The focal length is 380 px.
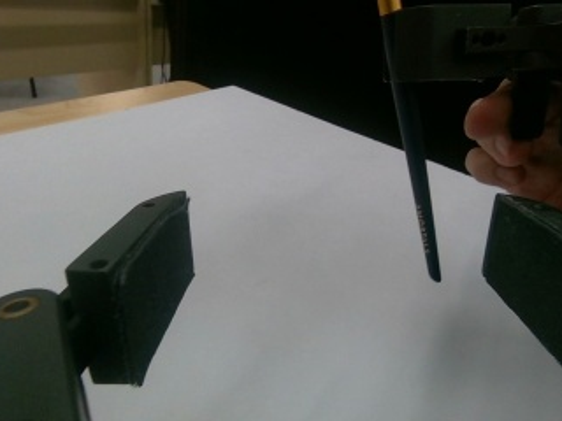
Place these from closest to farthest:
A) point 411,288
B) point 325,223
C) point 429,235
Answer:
point 429,235
point 411,288
point 325,223

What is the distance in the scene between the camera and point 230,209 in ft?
1.072

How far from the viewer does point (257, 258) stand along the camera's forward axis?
0.923ft

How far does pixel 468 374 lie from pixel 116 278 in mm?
229

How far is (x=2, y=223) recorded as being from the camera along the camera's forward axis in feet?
0.889

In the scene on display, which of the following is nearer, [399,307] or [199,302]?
[199,302]

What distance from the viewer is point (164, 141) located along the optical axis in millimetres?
413

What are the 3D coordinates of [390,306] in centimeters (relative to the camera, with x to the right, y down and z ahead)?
(7.6, 6.7, 26.1)

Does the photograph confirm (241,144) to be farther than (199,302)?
Yes

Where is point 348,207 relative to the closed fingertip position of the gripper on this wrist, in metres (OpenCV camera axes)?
(0.049, -0.004, 0.249)

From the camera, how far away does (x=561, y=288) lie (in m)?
0.072

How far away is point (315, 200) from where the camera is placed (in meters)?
0.361

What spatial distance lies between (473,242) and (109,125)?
0.391 m

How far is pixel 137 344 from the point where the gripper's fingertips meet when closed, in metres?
0.062

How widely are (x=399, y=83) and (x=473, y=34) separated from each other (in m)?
0.027

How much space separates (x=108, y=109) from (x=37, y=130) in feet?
0.432

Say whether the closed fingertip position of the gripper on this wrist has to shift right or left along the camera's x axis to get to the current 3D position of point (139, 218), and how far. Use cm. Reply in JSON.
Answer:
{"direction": "left", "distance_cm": 4.6}

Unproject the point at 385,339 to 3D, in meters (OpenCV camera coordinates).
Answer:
(0.066, 0.081, 0.236)

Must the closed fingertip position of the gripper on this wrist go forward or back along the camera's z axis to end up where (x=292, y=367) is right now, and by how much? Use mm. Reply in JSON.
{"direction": "forward", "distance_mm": 100}

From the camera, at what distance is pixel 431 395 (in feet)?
0.684

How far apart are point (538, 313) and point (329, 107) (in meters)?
1.078

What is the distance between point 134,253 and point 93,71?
185.1cm

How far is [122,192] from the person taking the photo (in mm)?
323

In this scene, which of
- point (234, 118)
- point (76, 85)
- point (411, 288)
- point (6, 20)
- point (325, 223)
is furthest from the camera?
point (76, 85)

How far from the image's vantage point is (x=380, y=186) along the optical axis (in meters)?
0.402

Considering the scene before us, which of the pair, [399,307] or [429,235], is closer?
[429,235]

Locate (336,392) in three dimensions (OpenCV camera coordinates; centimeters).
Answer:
(3.0, 9.7, 20.2)
